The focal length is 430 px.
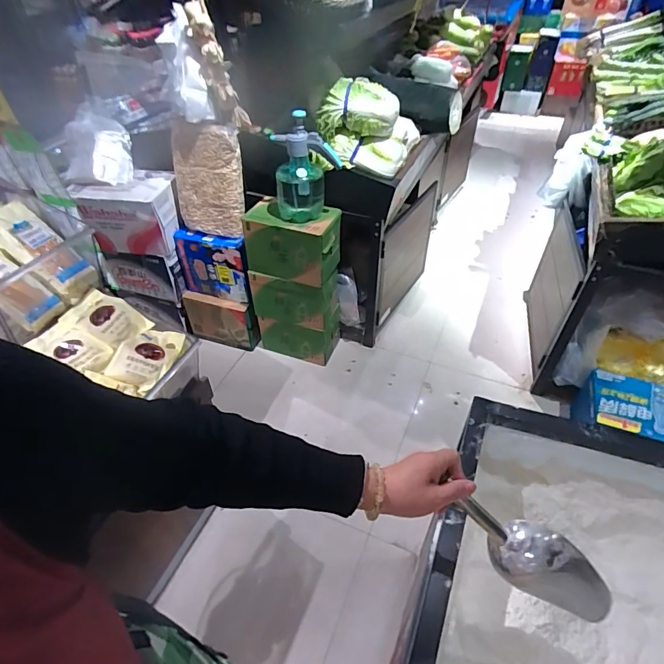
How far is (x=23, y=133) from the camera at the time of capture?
0.838 m

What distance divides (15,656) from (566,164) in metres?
2.012

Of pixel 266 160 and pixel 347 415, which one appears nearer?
pixel 266 160

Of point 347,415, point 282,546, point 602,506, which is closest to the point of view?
point 602,506

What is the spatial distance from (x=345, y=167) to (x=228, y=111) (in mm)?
463

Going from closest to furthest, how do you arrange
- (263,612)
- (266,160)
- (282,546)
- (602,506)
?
(602,506) → (263,612) → (282,546) → (266,160)

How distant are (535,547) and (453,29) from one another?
8.337 ft

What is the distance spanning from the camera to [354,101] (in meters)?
1.316

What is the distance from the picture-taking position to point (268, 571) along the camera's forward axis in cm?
125.1

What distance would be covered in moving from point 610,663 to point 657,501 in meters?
0.251

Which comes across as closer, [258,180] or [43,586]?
[43,586]

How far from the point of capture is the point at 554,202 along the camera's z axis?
1774mm

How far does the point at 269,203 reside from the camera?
1.599 m

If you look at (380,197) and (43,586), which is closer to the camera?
(43,586)

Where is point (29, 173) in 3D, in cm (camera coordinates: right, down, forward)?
(-65.0, -34.0, 91.2)

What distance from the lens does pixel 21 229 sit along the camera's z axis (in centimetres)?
94.1

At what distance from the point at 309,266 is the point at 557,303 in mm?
1239

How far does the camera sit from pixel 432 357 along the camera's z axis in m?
1.873

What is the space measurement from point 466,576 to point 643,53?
2.656 metres

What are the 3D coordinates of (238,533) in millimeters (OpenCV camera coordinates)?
(-298, 643, 1358)

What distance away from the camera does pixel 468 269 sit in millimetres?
2323

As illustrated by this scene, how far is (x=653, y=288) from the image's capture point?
4.789 ft

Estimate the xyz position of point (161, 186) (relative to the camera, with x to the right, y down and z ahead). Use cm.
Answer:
(-68.7, -58.7, 171.5)
